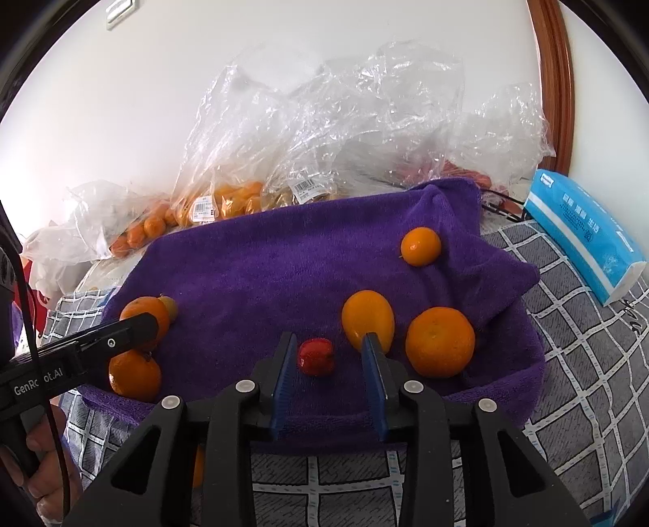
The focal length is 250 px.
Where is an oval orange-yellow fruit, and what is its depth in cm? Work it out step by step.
Position in the image: (368, 320)
Edge pixels: (341, 319), (395, 323)
Size in the image = sqrt((395 - 341)**2 + (323 - 319)**2) = 54 px
Physical size ~ 3.3 cm
Distance from the camera = focal length * physical size / size in the image = 250 * 3.3 / 54 = 15.3 cm
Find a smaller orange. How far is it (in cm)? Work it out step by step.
Position in the image: (420, 246)
Edge pixels: (418, 227), (423, 266)
Size in the image = sqrt((423 - 418)**2 + (266 - 227)**2) = 39 px
Physical size ~ 3.2 cm
Distance from the camera = focal length * physical size / size in the image = 250 * 3.2 / 39 = 20.5 cm
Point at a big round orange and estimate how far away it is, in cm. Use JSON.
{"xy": [440, 343], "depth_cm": 11.6}
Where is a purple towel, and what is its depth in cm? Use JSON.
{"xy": [283, 276], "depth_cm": 21.6}
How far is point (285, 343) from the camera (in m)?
0.11
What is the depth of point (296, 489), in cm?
9.5
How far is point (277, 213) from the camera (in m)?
0.25
